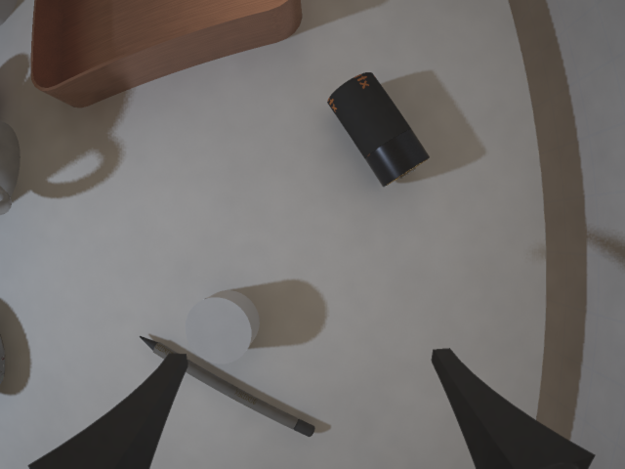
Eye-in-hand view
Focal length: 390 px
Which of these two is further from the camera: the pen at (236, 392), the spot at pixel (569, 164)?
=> spot at pixel (569, 164)
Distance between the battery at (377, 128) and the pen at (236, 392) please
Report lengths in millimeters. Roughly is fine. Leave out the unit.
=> 182
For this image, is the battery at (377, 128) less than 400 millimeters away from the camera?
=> yes
